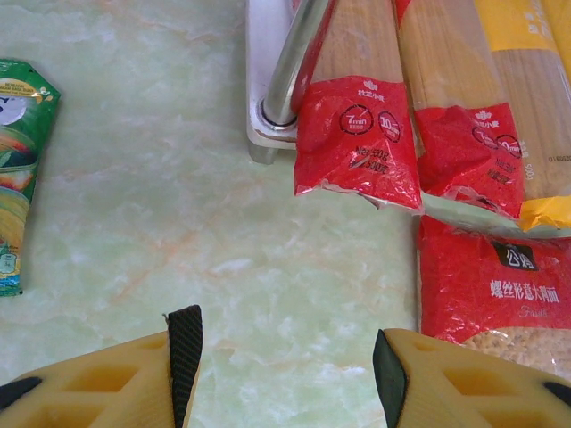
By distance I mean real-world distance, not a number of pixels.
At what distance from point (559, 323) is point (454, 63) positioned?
0.227 metres

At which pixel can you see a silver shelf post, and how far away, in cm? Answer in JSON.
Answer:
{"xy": [294, 62], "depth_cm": 18.2}

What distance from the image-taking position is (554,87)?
283 millimetres

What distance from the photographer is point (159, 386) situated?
0.220 feet

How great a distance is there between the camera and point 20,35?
0.921 ft

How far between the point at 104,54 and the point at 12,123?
9.7 centimetres

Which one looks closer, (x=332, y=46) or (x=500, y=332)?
(x=332, y=46)

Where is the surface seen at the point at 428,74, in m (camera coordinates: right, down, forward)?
(0.105, -0.102, 0.256)

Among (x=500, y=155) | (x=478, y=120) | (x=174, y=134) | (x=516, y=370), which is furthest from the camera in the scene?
(x=174, y=134)

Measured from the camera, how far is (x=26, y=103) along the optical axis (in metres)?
0.250

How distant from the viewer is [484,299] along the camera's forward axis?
271mm

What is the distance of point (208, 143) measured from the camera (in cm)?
29.4

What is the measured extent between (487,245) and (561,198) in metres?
0.062

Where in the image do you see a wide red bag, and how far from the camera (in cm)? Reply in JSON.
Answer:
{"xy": [491, 285], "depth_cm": 27.4}

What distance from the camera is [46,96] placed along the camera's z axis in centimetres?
26.0

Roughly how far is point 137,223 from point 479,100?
0.881 ft

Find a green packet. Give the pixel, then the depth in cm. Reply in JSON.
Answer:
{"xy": [18, 178], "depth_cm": 23.2}

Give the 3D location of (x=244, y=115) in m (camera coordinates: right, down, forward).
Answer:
(-0.037, -0.087, 0.310)

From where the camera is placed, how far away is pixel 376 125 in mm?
208

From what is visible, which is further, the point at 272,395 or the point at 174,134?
the point at 174,134
